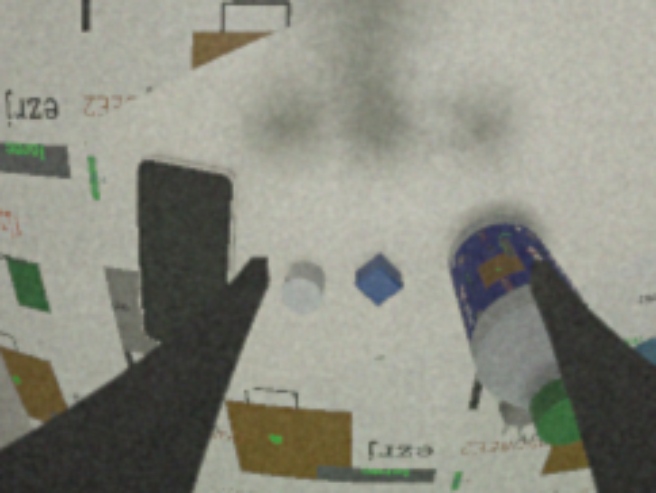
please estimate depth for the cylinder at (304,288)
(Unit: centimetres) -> 29.7 cm
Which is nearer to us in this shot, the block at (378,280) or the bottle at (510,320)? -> the bottle
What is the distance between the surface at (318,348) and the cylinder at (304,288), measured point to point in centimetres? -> 6.9 cm
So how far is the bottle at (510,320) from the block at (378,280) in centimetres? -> 10.8 cm
